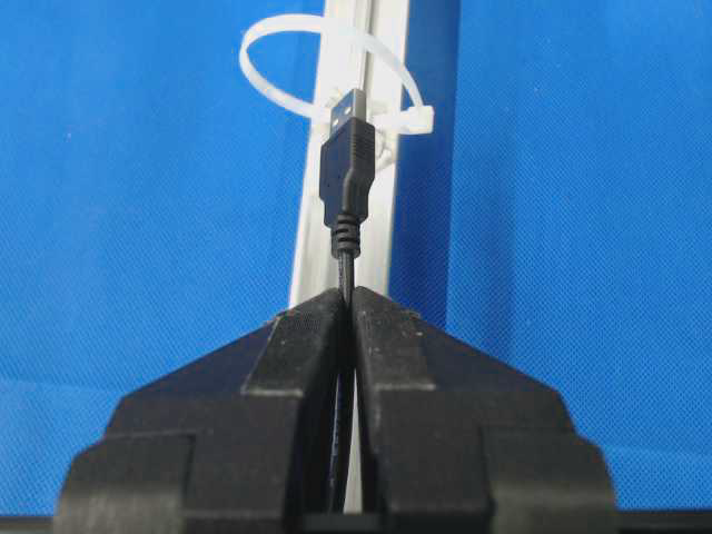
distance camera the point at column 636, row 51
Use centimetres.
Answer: Roughly 28.7 cm.
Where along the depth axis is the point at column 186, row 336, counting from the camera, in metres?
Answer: I'd say 0.238 m.
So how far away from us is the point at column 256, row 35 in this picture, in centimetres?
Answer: It's roughly 19.5 cm from the lens.
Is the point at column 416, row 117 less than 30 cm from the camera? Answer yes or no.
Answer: yes
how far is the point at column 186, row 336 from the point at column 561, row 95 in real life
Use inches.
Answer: Estimated: 6.6 in.
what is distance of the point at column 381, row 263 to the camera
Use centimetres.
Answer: It's about 22.0 cm away.
